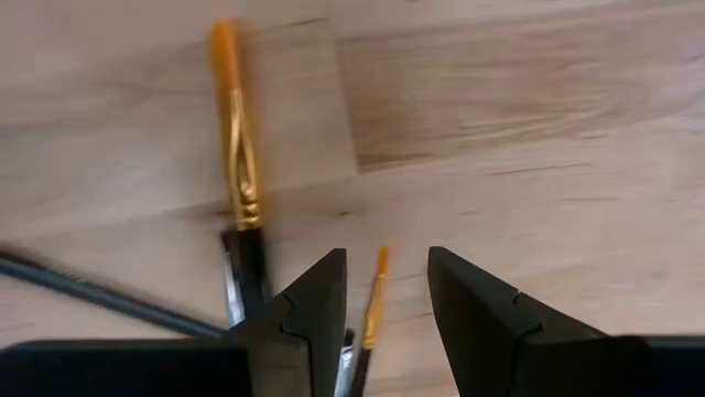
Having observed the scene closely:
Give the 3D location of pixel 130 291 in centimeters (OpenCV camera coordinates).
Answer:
(-7.5, 3.1, 11.6)

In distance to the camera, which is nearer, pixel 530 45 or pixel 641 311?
pixel 530 45

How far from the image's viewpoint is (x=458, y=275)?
84 mm

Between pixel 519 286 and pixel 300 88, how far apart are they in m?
0.10

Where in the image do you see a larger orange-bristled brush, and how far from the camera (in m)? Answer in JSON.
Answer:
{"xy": [238, 131], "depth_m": 0.101}

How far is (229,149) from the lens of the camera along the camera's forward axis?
103mm

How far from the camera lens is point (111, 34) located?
96 millimetres

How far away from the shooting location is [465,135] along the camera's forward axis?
0.357 feet

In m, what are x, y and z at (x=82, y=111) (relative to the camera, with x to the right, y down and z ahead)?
(-0.079, -0.025, 0.101)

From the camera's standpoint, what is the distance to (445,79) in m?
0.10

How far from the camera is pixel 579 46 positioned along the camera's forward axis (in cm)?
10.4

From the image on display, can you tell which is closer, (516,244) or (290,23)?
(290,23)

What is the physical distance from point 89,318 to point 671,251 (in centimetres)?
20.0

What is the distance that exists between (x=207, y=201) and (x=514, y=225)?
3.88 inches

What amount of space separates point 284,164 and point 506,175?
0.227ft

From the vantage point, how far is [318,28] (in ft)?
0.32

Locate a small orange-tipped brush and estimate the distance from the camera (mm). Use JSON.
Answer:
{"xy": [372, 298], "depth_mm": 121}

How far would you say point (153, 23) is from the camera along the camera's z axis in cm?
9.6
